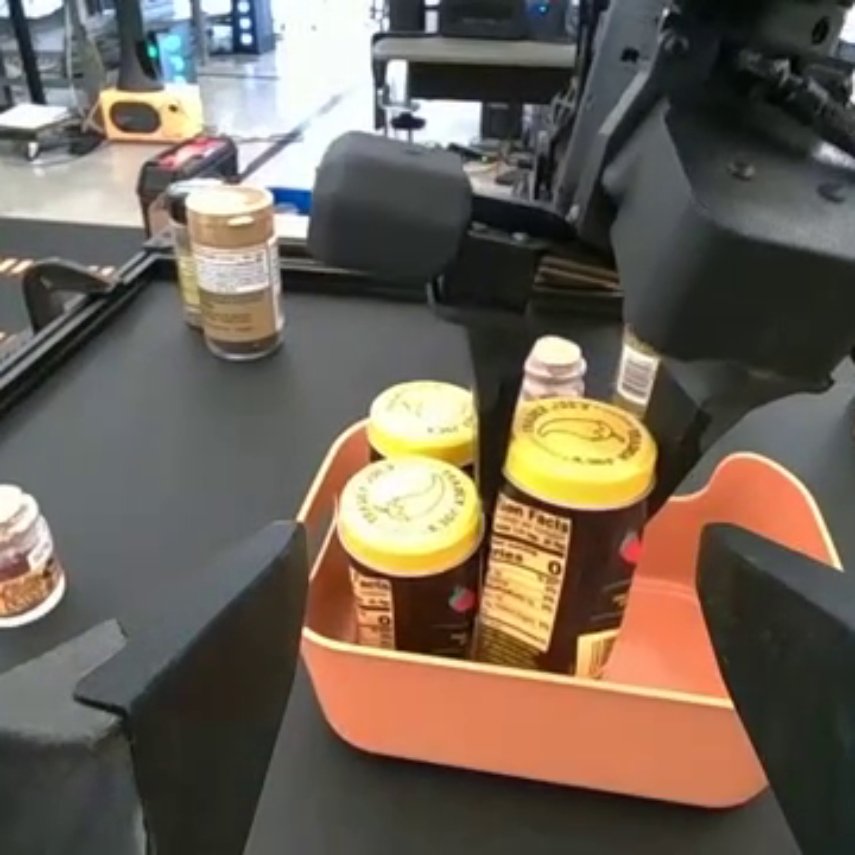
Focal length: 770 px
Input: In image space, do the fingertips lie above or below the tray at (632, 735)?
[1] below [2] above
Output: [2] above
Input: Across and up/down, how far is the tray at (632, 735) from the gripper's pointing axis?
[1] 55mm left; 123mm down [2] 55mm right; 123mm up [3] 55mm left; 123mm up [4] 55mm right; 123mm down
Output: [4] 55mm right; 123mm down
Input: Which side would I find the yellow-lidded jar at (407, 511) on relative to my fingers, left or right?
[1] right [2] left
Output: [2] left
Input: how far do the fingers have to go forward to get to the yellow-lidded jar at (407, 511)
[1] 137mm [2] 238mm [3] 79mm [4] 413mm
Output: [1] 137mm
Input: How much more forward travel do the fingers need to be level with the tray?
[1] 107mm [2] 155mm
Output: [1] 107mm
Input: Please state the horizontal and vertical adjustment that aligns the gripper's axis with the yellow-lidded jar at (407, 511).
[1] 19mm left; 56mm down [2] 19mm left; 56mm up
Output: [1] 19mm left; 56mm down
